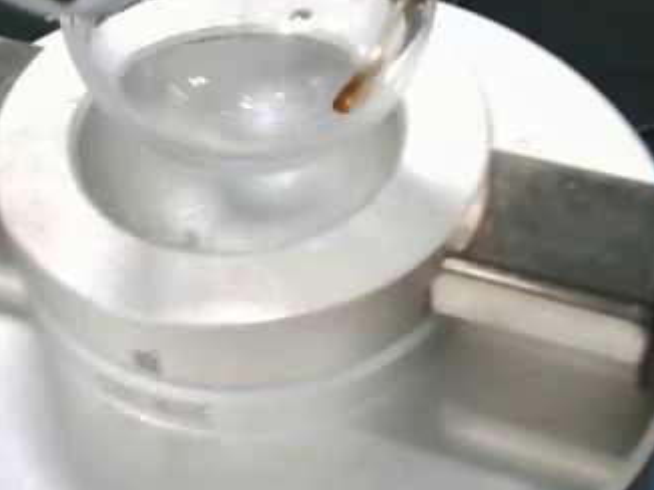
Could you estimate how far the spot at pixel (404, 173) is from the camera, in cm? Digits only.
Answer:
17.6
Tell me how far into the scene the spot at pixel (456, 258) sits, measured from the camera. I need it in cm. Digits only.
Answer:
17.3
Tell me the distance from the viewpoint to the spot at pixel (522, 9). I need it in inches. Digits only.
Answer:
15.1
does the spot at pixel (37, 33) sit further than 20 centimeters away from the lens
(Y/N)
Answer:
Y
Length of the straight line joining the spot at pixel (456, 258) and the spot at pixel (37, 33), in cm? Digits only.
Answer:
25.5
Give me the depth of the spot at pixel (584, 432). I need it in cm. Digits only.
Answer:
17.9
